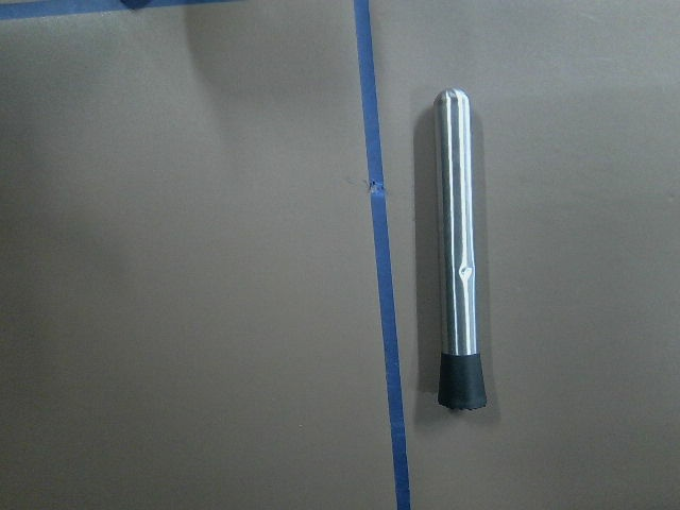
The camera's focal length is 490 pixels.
Input: Report the depth value at pixel (464, 26). Give it in mm.
Output: Its depth is about 332 mm.
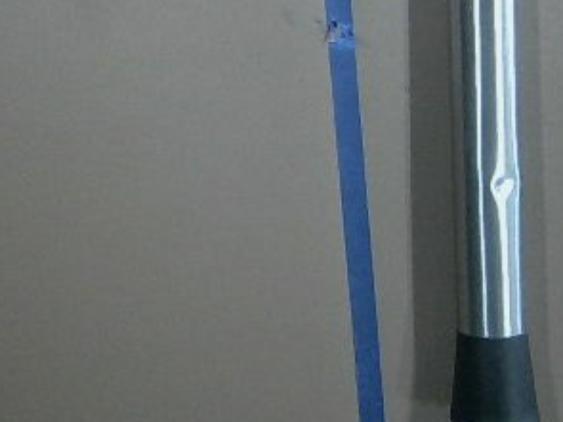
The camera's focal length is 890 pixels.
Input: Report the depth value at pixel (205, 228). Give it in mm.
Output: Its depth is about 335 mm.
